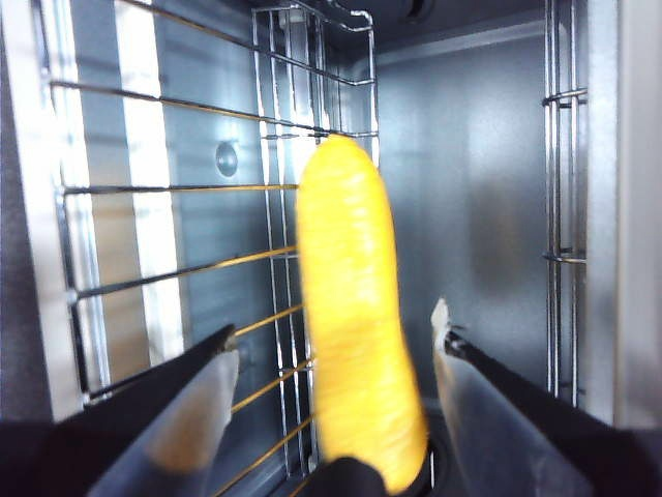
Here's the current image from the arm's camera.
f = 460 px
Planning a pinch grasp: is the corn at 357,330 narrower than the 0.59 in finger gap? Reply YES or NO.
NO
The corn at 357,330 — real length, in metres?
Roughly 0.093 m
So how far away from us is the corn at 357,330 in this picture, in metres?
Roughly 0.128 m
